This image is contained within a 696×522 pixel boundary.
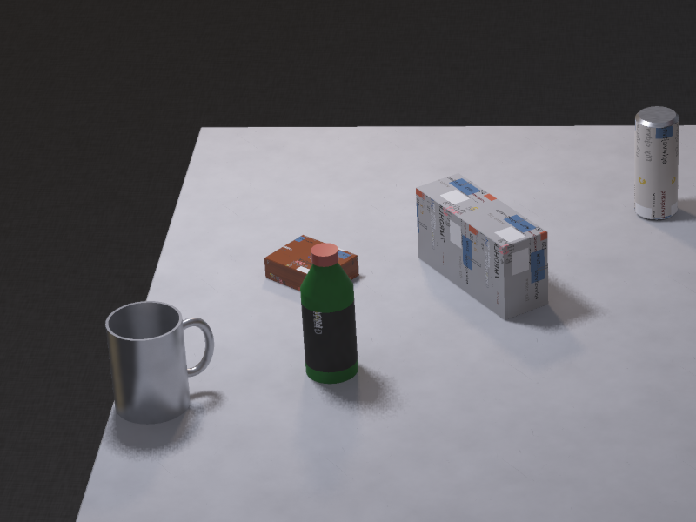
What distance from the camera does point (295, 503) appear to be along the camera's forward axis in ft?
8.27

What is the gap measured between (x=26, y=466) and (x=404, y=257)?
1127 mm

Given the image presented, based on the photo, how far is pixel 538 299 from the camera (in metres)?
2.83

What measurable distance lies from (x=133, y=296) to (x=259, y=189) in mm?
1226

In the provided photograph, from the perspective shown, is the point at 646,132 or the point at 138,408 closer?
the point at 138,408

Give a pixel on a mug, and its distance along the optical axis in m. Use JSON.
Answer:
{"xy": [152, 360], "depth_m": 2.624}

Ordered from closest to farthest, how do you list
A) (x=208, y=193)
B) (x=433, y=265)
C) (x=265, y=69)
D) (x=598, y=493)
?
(x=598, y=493), (x=433, y=265), (x=208, y=193), (x=265, y=69)

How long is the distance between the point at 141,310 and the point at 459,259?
403 millimetres

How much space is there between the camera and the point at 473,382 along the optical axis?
2704 millimetres

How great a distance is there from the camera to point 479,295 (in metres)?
2.85

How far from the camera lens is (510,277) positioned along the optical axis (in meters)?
2.79

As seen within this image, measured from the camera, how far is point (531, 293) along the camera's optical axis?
2.82 meters

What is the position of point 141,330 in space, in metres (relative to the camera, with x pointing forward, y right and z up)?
(2.696, -0.228, -0.076)

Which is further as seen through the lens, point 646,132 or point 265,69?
point 265,69

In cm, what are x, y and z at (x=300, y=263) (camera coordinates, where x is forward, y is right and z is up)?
(289.7, -5.6, -0.3)

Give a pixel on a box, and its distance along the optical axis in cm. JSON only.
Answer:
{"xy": [483, 245], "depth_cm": 280.5}

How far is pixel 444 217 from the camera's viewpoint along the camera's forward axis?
286.5 cm

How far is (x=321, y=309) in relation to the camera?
2669mm

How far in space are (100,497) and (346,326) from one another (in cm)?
34.0
